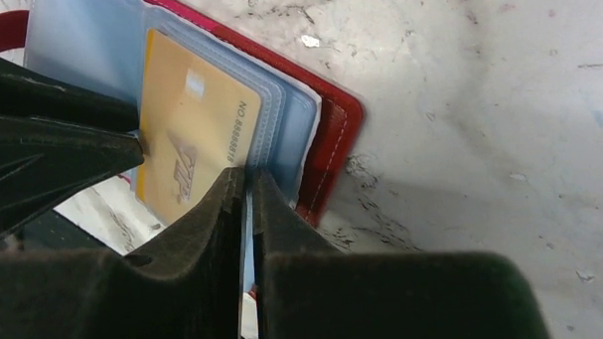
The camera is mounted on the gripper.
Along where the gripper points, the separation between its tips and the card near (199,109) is 2.2 cm.
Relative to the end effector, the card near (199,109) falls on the left.
